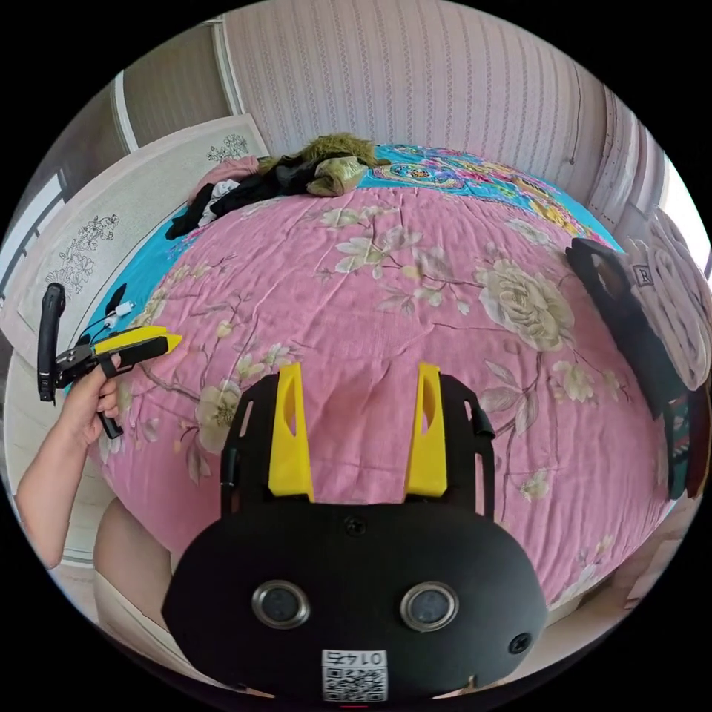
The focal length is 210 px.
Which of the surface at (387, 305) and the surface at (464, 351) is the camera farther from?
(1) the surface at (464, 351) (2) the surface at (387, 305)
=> (2)
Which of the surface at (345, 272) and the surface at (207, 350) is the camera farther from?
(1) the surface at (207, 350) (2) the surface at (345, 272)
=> (2)
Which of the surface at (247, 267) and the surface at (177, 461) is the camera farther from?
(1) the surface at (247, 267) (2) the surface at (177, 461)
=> (1)
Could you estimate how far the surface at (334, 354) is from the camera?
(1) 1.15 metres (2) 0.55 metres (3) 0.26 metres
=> (3)
